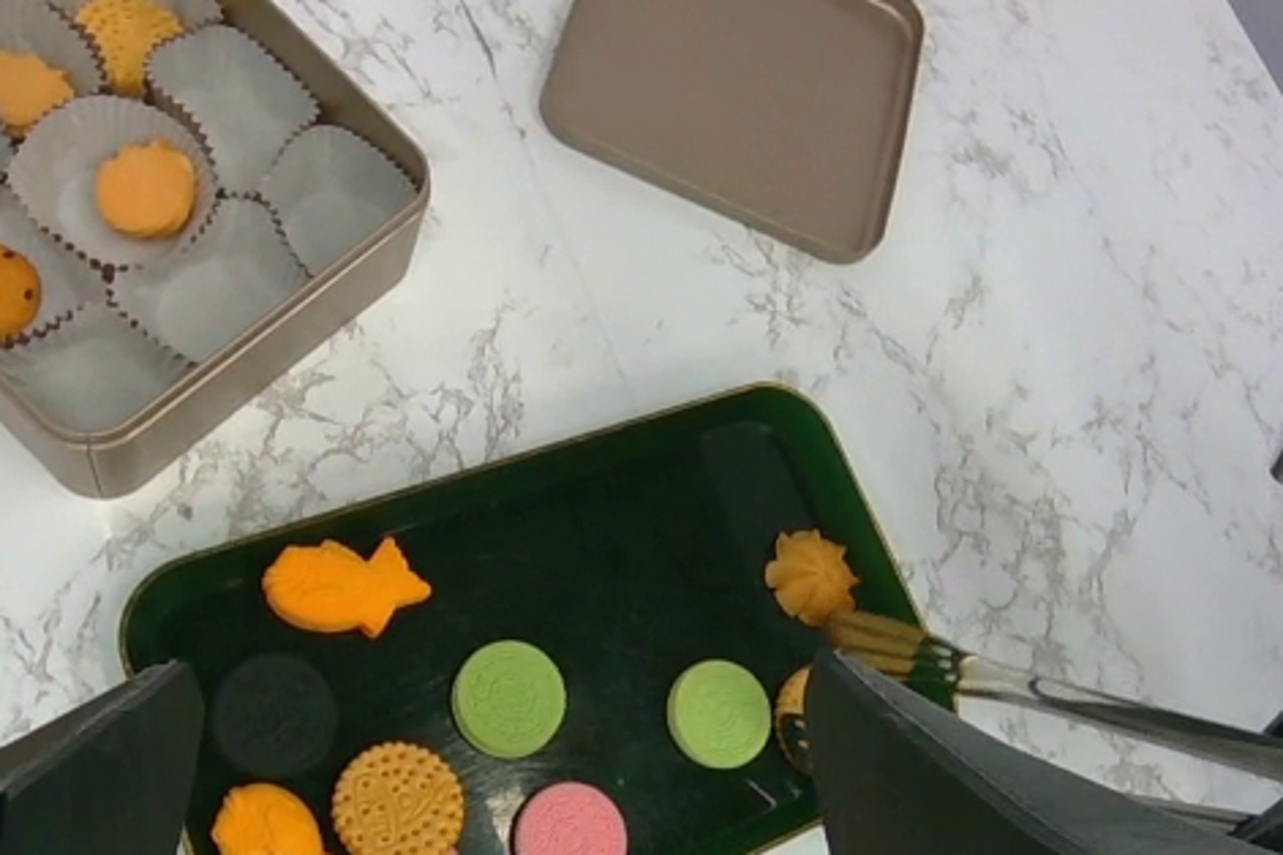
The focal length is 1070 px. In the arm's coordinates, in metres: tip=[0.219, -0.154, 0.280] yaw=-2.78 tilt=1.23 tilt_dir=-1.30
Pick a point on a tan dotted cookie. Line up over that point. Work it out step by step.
Tan dotted cookie: at (399, 793)
Where the gripper would land: (330, 832)
Error right in the image: about 0.023 m
Error up in the image: about 0.014 m
Image right, in the arm's axes = (cos(yaw), sin(yaw)) = (cos(-2.78), sin(-2.78)) = (-0.935, -0.354)
Image up, in the arm's axes = (-sin(yaw), cos(yaw)) = (0.354, -0.935)
Move = error right * image right + error up * image up = 0.023 * (-0.935, -0.354) + 0.014 * (0.354, -0.935) = (-0.017, -0.021) m
Goal = tip + move = (0.219, -0.154) + (-0.017, -0.021) = (0.202, -0.175) m
Distance to move = sqrt((-0.017)^2 + (-0.021)^2) = 0.027 m
Lined up before the move (within 0.02 m)? 0.027 >= 0.02, so no
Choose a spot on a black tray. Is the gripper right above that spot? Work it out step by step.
Black tray: at (611, 548)
Where the gripper would land: (330, 832)
Error right in the image: about 0.113 m
Error up in the image: about 0.119 m
Image right, in the arm's axes = (cos(yaw), sin(yaw)) = (cos(-2.78), sin(-2.78)) = (-0.935, -0.354)
Image up, in the arm's axes = (-sin(yaw), cos(yaw)) = (0.354, -0.935)
Move = error right * image right + error up * image up = 0.113 * (-0.935, -0.354) + 0.119 * (0.354, -0.935) = (-0.064, -0.151) m
Goal = tip + move = (0.219, -0.154) + (-0.064, -0.151) = (0.155, -0.305) m
Distance to move = sqrt((-0.064)^2 + (-0.151)^2) = 0.164 m
Lined up (within 0.02 m)? 0.164 >= 0.02, so no
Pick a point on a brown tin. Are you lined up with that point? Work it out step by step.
Brown tin: at (102, 466)
Where the gripper would land: (330, 832)
Error right in the image: about -0.089 m
Error up in the image: about 0.123 m
Image right, in the arm's axes = (cos(yaw), sin(yaw)) = (cos(-2.78), sin(-2.78)) = (-0.935, -0.354)
Image up, in the arm's axes = (-sin(yaw), cos(yaw)) = (0.354, -0.935)
Move = error right * image right + error up * image up = -0.089 * (-0.935, -0.354) + 0.123 * (0.354, -0.935) = (0.127, -0.083) m
Goal = tip + move = (0.219, -0.154) + (0.127, -0.083) = (0.346, -0.237) m
Distance to move = sqrt(0.127^2 + (-0.083)^2) = 0.152 m
Lined up (within 0.02 m)? 0.152 >= 0.02, so no
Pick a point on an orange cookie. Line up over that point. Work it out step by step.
Orange cookie: at (17, 80)
Where the gripper would land: (330, 832)
Error right in the image: about -0.142 m
Error up in the image: about 0.290 m
Image right, in the arm's axes = (cos(yaw), sin(yaw)) = (cos(-2.78), sin(-2.78)) = (-0.935, -0.354)
Image up, in the arm's axes = (-sin(yaw), cos(yaw)) = (0.354, -0.935)
Move = error right * image right + error up * image up = -0.142 * (-0.935, -0.354) + 0.290 * (0.354, -0.935) = (0.235, -0.221) m
Goal = tip + move = (0.219, -0.154) + (0.235, -0.221) = (0.454, -0.375) m
Distance to move = sqrt(0.235^2 + (-0.221)^2) = 0.323 m
Lined up before the move (within 0.02 m)? 0.323 >= 0.02, so no
